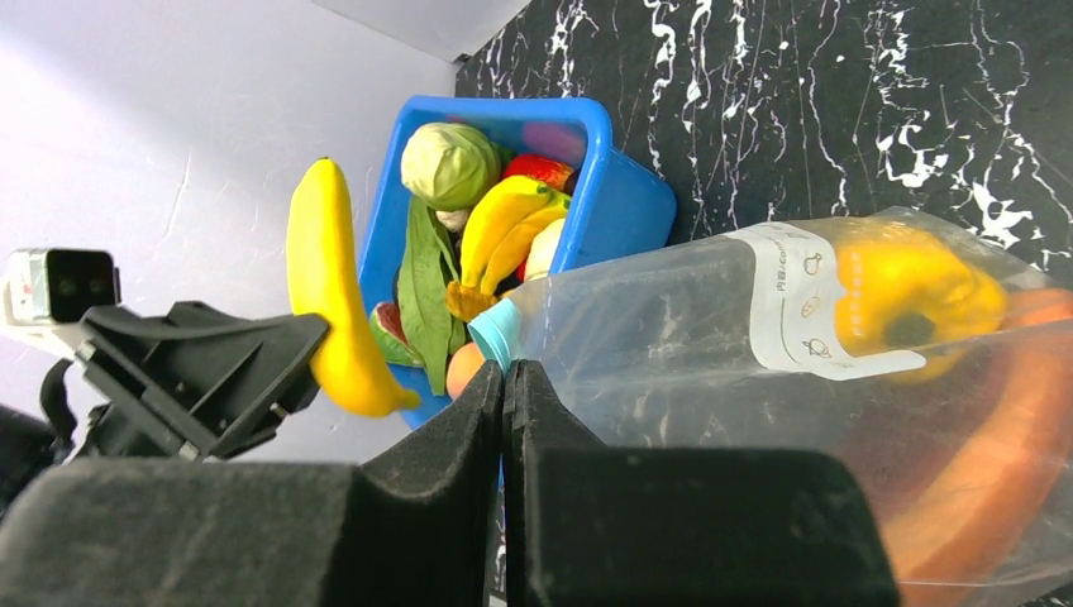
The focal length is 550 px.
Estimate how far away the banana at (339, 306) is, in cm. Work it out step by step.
Physical span ≈ 13.6 cm
Endpoints: (298, 186), (376, 415)
Span in the image = sqrt((376 - 298)^2 + (415 - 186)^2) = 242 px
Distance from the camera = focal length * physical span / span in the image = 550 * 13.6 / 242 = 30.9 cm
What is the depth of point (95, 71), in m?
0.580
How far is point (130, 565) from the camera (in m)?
0.030
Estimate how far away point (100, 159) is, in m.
0.572
